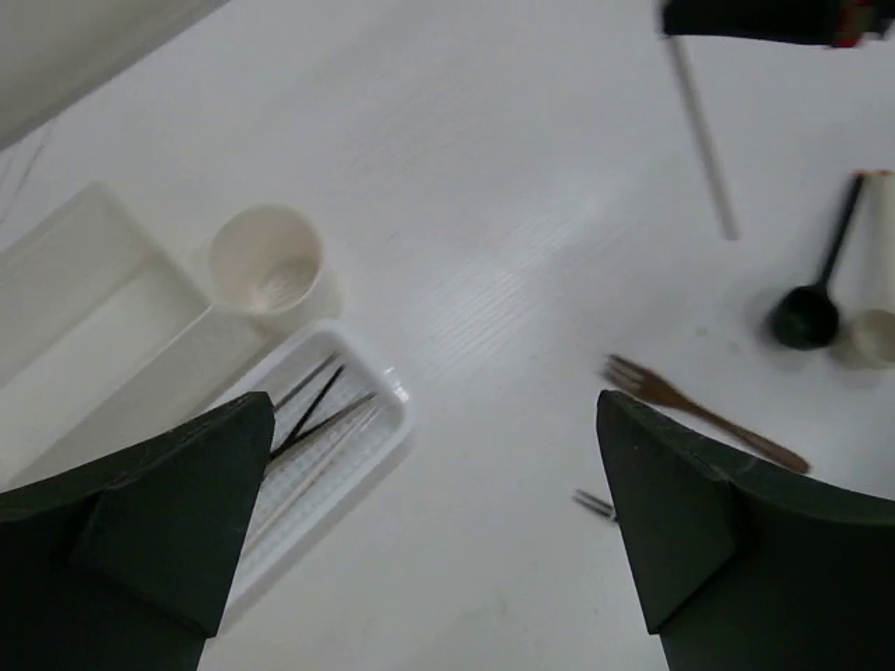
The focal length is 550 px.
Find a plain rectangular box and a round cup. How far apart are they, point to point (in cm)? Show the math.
Plain rectangular box: at (84, 315), depth ~ 41.3 cm
Round cup: at (267, 262), depth ~ 41.3 cm
Offset across the image ~ 14.7 cm
Depth offset = 41.3 - 41.3 = 0.0 cm
Straight-line distance = sqrt(offset across the image**2 + depth offset**2) = sqrt(14.7**2 + 0.0**2) = 14.7 cm
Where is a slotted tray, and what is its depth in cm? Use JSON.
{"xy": [350, 441], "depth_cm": 39.7}
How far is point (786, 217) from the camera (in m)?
0.44
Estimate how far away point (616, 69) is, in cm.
47.3
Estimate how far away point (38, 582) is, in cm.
6.7
